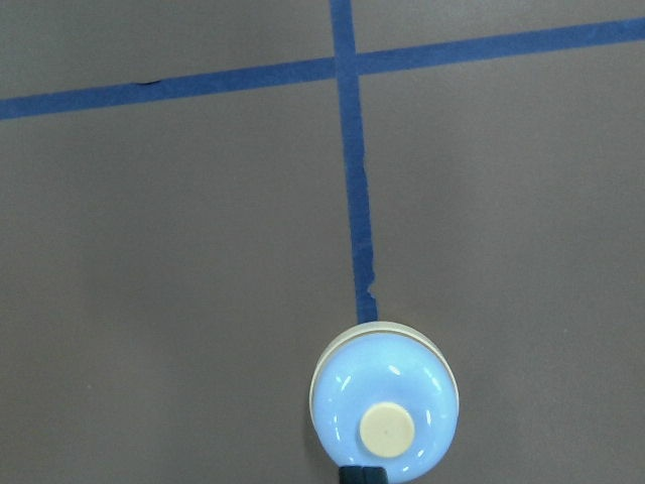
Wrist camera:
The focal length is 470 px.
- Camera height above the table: 9 in
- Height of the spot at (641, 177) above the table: 0 in
